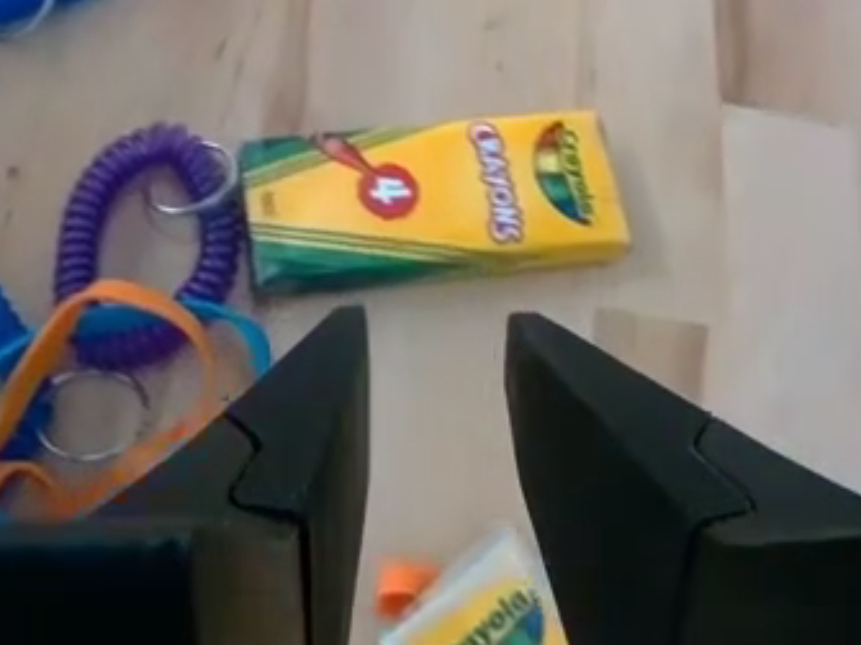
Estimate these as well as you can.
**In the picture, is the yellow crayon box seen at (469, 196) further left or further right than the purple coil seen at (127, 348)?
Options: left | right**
right

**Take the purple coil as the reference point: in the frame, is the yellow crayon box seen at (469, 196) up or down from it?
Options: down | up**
up

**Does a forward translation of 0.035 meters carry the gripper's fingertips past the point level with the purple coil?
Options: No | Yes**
No

